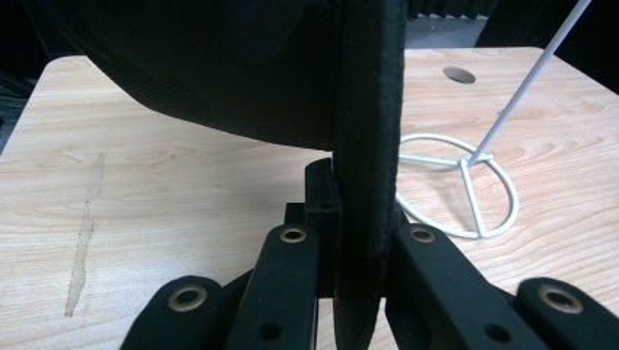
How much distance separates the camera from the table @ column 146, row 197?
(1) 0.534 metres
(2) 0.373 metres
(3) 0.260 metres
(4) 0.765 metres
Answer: 3
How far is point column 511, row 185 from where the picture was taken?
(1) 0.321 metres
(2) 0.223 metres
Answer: 1
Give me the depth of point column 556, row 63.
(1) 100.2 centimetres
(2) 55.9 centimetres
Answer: 2
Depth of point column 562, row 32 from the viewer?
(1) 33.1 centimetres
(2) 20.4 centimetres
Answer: 2
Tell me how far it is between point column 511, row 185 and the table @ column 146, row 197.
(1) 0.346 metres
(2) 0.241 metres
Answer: 1
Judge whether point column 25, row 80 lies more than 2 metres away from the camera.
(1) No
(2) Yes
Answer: 1
